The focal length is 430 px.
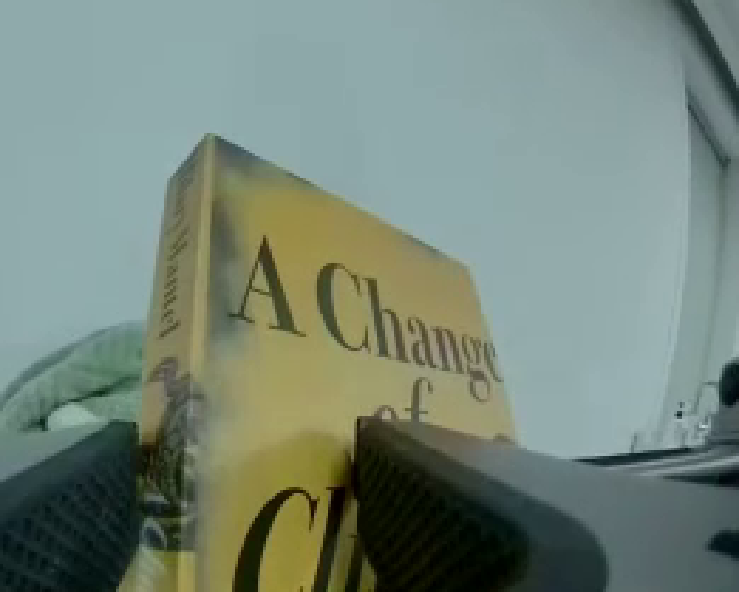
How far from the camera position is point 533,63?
0.950 m

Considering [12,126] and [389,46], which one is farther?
[389,46]

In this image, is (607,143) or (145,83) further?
(607,143)

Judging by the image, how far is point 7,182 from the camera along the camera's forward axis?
0.375 metres

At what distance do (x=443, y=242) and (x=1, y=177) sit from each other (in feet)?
2.353

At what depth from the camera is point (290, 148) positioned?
59.8 centimetres

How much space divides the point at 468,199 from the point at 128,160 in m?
0.622

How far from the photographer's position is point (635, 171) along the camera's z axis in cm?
132.7

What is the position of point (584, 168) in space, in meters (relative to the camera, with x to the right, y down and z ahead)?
(0.588, -0.316, 1.105)

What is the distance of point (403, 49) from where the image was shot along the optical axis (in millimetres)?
708

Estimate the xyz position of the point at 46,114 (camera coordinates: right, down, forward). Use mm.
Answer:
(-391, -218, 389)

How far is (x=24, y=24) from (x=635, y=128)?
1.672 metres

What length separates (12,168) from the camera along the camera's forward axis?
1.234 feet

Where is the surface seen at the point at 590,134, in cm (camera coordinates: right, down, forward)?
(63.2, -41.7, 112.3)

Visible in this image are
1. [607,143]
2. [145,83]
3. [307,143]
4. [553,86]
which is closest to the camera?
[145,83]

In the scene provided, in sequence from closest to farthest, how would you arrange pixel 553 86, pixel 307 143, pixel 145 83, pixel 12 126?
pixel 12 126 < pixel 145 83 < pixel 307 143 < pixel 553 86

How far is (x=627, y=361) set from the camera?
1379 millimetres

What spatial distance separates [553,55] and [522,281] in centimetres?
59.6

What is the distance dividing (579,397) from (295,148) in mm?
1033

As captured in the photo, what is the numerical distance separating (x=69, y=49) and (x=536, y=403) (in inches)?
46.08

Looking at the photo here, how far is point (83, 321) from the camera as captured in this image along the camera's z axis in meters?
0.458

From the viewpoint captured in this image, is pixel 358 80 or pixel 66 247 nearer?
pixel 66 247

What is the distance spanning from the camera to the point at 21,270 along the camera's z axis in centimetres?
40.3
